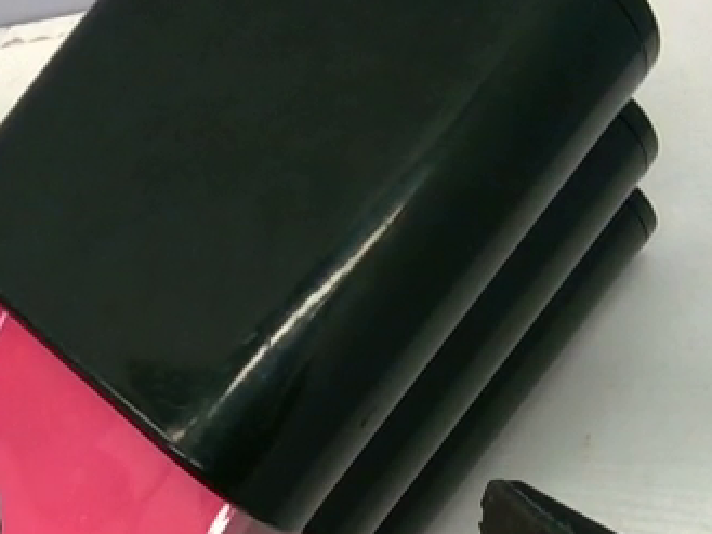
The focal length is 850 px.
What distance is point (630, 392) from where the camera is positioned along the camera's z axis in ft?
1.269

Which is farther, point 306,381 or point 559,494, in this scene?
point 559,494

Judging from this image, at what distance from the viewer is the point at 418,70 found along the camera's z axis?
0.264 metres

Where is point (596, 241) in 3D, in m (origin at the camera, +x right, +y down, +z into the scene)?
(0.092, -0.009, 0.349)

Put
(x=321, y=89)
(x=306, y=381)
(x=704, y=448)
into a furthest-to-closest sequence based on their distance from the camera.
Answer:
(x=704, y=448) > (x=321, y=89) > (x=306, y=381)

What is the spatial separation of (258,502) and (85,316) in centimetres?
8.2

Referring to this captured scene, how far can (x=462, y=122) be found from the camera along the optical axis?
0.845ft

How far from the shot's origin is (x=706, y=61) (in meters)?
0.446

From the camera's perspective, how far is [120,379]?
9.81 inches

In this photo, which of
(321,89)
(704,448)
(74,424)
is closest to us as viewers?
(321,89)

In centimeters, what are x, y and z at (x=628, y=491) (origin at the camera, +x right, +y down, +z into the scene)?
(11.5, 9.6, 36.9)

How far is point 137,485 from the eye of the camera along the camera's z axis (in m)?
0.293

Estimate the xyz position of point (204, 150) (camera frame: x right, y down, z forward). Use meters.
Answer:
(-0.049, -0.037, 0.276)

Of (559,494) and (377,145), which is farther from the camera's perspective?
(559,494)

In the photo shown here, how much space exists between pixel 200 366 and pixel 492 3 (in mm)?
137

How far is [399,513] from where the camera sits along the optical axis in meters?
0.339

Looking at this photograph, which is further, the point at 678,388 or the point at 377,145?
the point at 678,388

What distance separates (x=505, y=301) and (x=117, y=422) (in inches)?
5.72

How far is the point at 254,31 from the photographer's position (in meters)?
0.290

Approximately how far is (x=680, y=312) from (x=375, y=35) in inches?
8.09

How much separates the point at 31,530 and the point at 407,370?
166 millimetres

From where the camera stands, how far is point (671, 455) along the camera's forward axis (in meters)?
0.371
